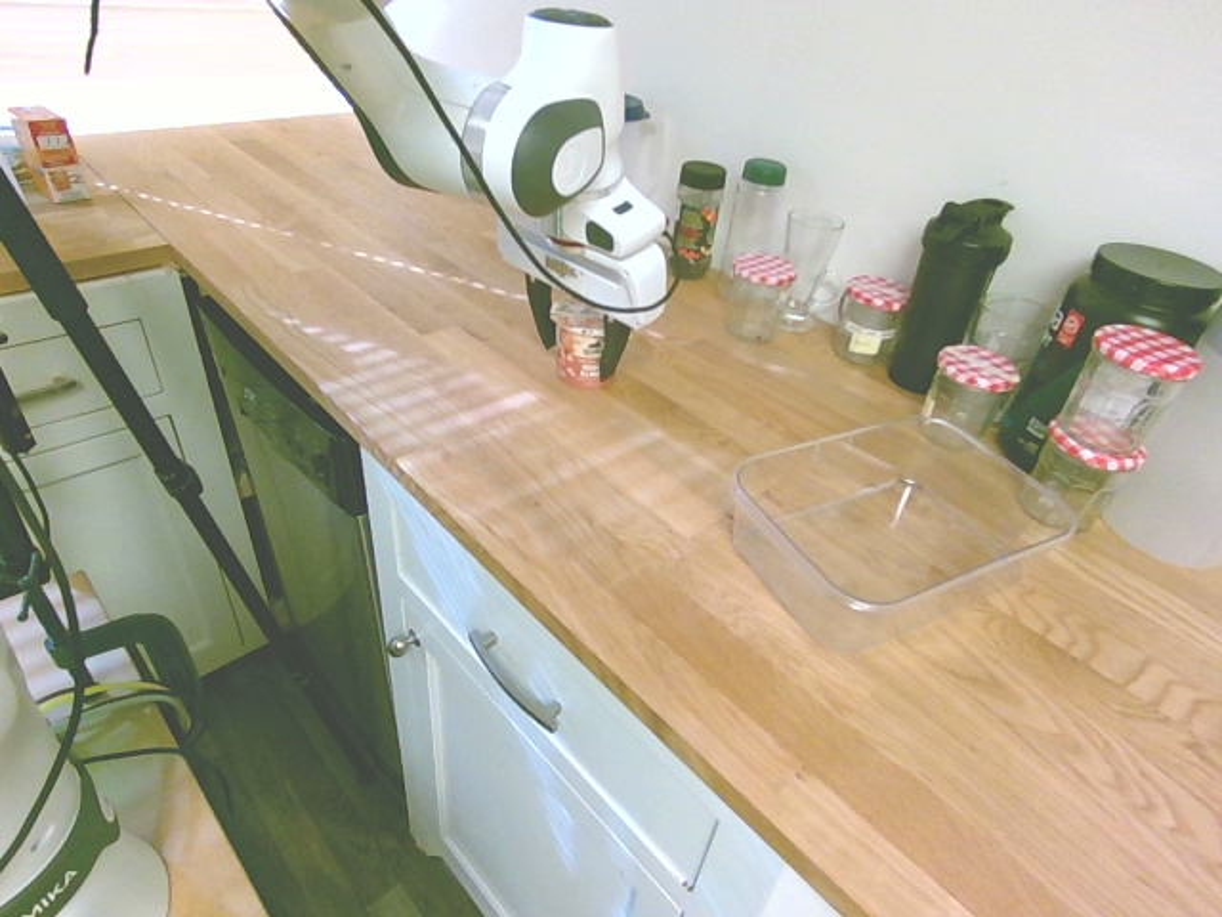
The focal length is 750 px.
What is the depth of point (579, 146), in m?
0.568
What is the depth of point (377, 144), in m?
0.589
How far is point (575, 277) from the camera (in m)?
0.736
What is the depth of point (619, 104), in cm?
62.0
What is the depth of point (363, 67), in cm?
51.8
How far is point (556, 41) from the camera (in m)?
0.561
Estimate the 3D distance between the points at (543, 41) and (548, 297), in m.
0.282
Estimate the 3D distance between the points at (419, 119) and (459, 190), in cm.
5.7
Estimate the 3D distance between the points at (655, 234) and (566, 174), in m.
0.128
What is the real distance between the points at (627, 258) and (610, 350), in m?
0.127
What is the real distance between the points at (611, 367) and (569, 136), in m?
0.290
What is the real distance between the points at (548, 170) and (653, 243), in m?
0.161
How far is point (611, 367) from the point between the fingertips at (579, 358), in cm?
5.2
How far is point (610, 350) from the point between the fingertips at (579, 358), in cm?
7.0
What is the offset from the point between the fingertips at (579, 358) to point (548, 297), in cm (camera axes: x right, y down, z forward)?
-3.2, -6.2, -3.0
